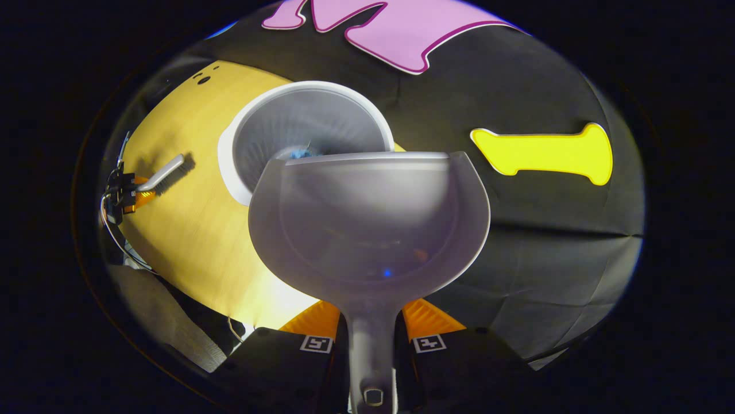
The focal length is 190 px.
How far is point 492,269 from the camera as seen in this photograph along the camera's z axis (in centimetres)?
53.1

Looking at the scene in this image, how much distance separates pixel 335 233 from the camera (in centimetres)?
17.1

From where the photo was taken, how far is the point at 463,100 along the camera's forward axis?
0.714ft

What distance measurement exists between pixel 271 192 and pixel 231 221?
1.016 feet

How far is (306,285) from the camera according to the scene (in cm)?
12.3

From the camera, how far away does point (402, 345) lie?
0.067 meters

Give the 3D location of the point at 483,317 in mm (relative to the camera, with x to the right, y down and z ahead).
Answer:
(456, 474, 506)

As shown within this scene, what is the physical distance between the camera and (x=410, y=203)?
0.173m

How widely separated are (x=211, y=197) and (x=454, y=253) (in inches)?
19.84

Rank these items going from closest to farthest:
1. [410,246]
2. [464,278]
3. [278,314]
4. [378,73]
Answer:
[410,246]
[378,73]
[278,314]
[464,278]

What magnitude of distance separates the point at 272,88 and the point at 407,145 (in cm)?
46.1

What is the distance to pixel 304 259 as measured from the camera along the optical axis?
0.155 m

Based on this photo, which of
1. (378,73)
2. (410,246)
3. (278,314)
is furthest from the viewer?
(278,314)

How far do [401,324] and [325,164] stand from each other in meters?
0.166

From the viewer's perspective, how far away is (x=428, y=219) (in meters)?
0.171

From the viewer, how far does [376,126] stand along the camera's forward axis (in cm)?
26.3

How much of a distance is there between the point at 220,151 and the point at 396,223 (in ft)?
0.737

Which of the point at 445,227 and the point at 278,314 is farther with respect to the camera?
the point at 278,314

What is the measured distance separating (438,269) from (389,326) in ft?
0.235

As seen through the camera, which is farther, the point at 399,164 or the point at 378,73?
the point at 378,73

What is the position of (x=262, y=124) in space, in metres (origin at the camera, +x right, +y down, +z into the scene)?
(-0.161, -0.149, 0.215)

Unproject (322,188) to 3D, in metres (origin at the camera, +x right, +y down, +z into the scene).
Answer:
(-0.046, -0.026, 0.176)

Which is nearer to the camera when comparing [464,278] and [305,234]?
[305,234]
